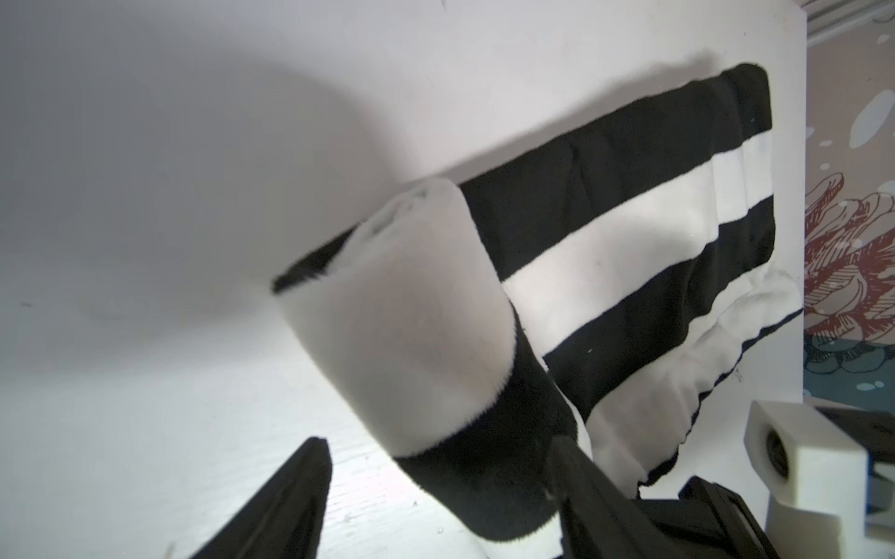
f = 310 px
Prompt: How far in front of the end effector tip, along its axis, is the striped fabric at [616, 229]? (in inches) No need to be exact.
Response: Projected onto the approach axis, the distance from the fingertips to the striped fabric at [616, 229] comes to 6 in.

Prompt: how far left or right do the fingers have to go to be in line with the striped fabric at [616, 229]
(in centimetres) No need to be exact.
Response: To line the gripper up with the striped fabric at [616, 229], it needs to move 12 cm right.

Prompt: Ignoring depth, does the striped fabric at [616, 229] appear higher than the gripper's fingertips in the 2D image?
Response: Yes.

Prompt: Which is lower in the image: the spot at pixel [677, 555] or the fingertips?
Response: In the image, the spot at pixel [677, 555] appears lower than the fingertips.

